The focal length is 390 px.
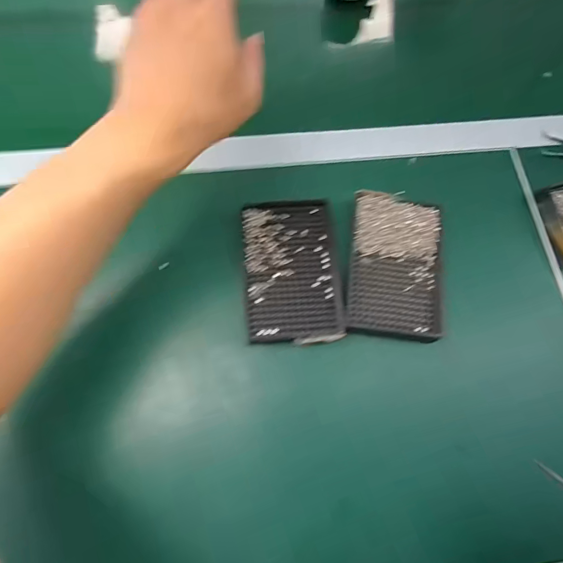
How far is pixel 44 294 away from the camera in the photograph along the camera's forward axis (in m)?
0.257

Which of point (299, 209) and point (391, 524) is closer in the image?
point (299, 209)

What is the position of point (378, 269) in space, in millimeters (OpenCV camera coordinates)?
(96, -12, 383)

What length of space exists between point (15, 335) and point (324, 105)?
16.52 inches

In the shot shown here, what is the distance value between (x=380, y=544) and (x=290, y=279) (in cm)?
36.2

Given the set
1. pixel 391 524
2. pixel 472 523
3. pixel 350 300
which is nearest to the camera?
pixel 350 300

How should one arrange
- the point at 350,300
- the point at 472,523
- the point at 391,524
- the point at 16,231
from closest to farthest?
the point at 16,231 < the point at 350,300 < the point at 472,523 < the point at 391,524

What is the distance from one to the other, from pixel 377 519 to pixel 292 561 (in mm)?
120

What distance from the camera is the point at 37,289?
253mm

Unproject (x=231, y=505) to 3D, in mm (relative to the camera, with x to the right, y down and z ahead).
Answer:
(-65, 292, 523)

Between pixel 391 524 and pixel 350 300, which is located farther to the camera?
pixel 391 524

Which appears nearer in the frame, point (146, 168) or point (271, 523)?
point (146, 168)

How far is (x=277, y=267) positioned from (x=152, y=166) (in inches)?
5.89

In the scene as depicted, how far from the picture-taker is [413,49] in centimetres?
130.6

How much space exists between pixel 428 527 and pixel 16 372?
1.521 ft

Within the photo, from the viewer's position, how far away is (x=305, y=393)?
0.554 meters

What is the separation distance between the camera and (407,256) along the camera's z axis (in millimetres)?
384

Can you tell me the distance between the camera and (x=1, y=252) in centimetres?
24.1

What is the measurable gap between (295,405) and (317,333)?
0.235 metres

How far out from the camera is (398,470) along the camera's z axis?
19.46 inches

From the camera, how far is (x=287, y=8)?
48.2 cm

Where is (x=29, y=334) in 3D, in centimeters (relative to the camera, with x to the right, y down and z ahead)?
(-16.1, 3.4, 25.8)

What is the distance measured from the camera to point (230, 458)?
21.34 inches
